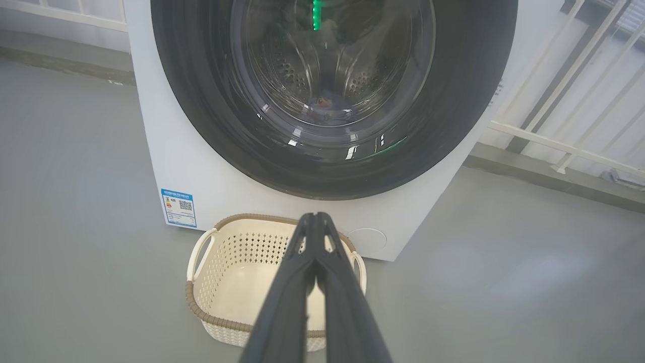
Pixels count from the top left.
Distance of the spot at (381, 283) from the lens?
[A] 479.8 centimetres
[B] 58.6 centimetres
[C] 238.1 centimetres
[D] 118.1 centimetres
B
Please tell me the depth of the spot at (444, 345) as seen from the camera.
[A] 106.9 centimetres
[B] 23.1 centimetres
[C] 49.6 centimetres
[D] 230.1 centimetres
C
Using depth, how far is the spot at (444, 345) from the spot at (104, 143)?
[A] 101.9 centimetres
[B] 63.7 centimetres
A
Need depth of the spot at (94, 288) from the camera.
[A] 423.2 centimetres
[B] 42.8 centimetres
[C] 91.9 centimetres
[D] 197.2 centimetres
B
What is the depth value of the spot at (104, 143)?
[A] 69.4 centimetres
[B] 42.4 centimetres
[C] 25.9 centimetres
A
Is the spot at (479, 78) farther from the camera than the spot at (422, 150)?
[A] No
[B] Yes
A
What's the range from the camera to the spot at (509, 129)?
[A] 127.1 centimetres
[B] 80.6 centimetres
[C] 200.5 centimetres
A
